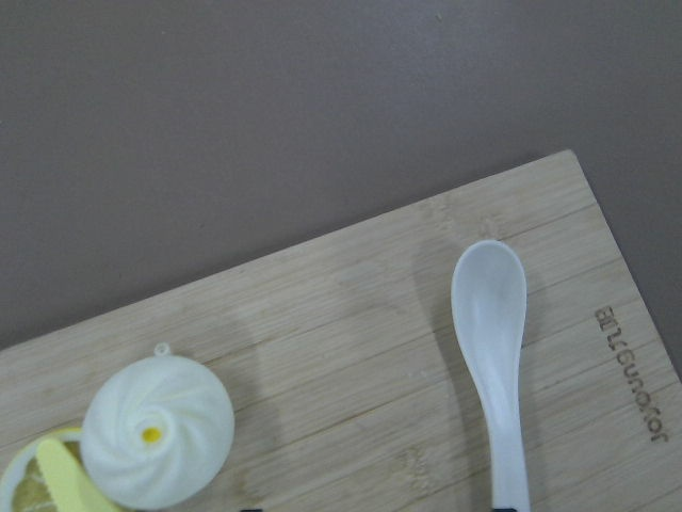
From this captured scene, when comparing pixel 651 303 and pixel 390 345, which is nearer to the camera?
pixel 390 345

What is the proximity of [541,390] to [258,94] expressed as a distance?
21.6 centimetres

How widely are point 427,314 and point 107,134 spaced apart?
0.626ft

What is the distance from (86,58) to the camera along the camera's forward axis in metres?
0.269

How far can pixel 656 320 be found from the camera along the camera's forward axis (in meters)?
0.273

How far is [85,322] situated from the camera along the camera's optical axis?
0.743ft

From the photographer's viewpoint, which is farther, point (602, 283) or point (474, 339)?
point (602, 283)

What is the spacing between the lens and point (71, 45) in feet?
0.885

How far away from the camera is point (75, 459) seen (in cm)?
20.9

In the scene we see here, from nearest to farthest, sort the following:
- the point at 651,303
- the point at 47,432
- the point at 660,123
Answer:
the point at 47,432 → the point at 651,303 → the point at 660,123

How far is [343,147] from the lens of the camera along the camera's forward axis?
0.899 feet

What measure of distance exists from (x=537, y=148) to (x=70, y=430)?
27.7 centimetres

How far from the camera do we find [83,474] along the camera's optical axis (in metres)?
0.207

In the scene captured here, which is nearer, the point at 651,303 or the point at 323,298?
the point at 323,298

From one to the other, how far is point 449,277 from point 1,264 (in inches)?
8.69

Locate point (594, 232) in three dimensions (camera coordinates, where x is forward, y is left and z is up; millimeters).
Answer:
(263, -134, 14)

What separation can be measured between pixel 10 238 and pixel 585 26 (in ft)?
1.137

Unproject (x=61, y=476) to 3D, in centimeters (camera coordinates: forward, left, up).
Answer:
(20.6, 11.7, -9.0)

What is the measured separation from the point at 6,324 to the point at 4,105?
0.116 meters

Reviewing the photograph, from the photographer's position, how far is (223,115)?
0.889ft

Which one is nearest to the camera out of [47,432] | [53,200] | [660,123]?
[47,432]

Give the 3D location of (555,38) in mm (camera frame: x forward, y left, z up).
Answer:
(301, -130, 134)

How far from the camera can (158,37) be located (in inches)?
10.86
